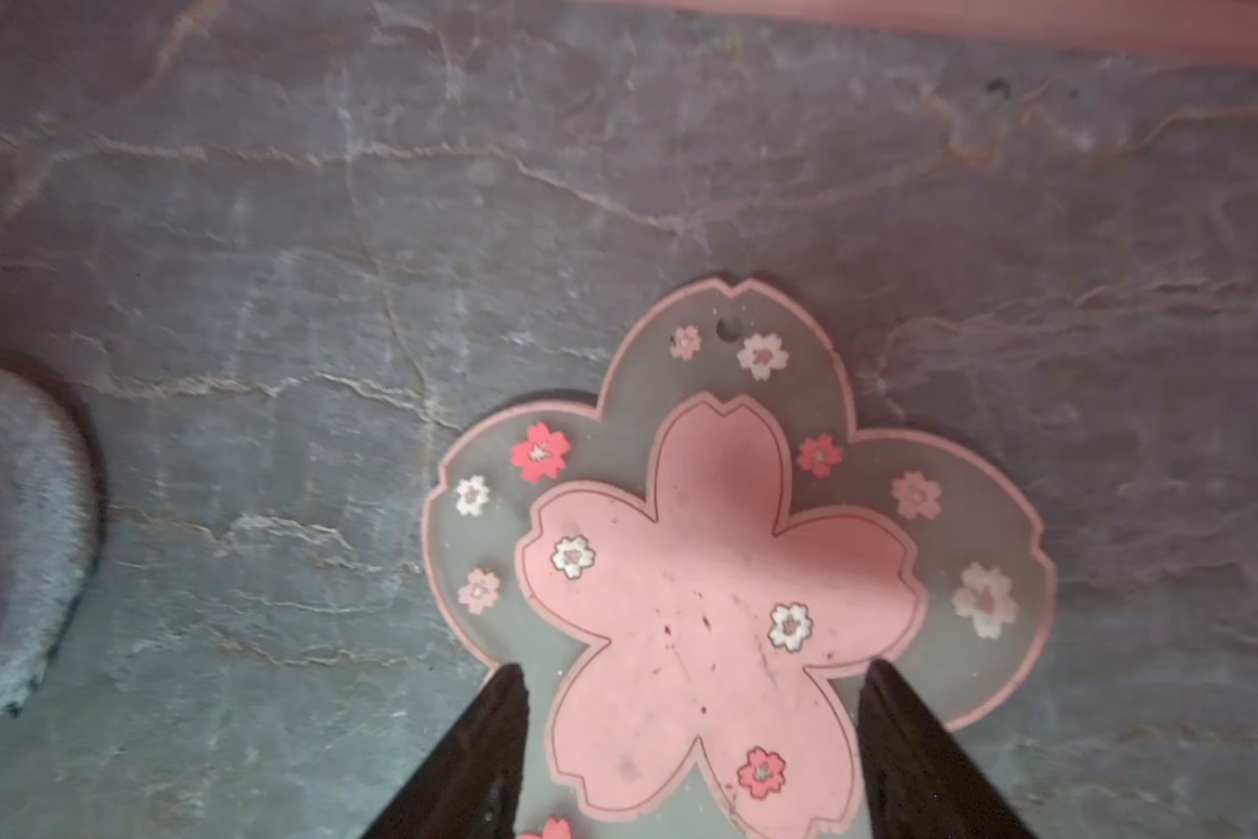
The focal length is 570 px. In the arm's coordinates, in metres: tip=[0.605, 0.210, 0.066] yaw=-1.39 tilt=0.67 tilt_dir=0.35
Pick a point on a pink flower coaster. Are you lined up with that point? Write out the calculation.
Pink flower coaster: pixel (717, 604)
Going straight down, the gripper lands at: (712, 641)
Offset right in the image ~ 0.001 m
Offset up in the image ~ 0.009 m
Image right, in the arm's axes = (cos(yaw), sin(yaw)) = (cos(-1.39), sin(-1.39)) = (0.180, -0.984)
Image up, in the arm's axes = (-sin(yaw), cos(yaw)) = (0.984, 0.180)
Move = offset right * image right + offset up * image up = 0.001 * (0.180, -0.984) + 0.009 * (0.984, 0.180) = (0.009, 0.001) m
Target = tip + move = (0.605, 0.210) + (0.009, 0.001) = (0.614, 0.211) m
Length of the move = sqrt(0.009**2 + 0.001**2) = 0.009 m
Lined up (within 0.02 m)? 0.009 < 0.02, so yes
